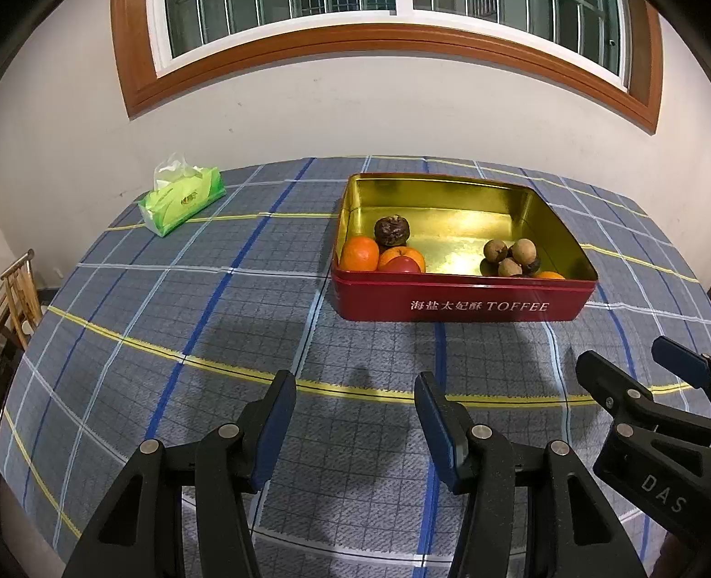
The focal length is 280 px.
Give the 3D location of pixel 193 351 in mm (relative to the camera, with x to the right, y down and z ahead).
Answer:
(-142, 53, 213)

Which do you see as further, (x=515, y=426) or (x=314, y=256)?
(x=314, y=256)

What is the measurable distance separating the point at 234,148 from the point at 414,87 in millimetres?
463

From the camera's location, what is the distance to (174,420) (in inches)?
6.58

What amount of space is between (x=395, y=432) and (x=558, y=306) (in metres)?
0.174

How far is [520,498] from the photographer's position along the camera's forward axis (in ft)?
0.387

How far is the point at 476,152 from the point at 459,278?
55.3cm

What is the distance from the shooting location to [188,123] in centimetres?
55.6

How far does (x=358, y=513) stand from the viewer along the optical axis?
127mm

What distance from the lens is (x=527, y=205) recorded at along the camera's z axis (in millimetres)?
309

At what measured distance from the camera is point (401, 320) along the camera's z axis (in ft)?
0.730

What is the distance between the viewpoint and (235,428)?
7.1 cm

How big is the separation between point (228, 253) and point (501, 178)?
1.500 ft

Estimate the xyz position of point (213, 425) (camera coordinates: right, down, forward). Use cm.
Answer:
(-10.4, 9.8, 16.7)

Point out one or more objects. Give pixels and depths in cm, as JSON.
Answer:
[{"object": "dark wrinkled fruit", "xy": [392, 230], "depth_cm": 27.9}, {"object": "tablecloth", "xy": [179, 315], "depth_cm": 24.3}, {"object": "red fruit", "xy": [404, 265], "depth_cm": 20.1}, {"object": "tin", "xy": [462, 306], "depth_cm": 20.6}, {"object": "green tissue pack", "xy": [182, 203], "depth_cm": 35.8}]

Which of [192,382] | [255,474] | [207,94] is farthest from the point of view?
[207,94]

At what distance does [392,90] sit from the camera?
50.3 cm

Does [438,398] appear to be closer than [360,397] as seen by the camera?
Yes
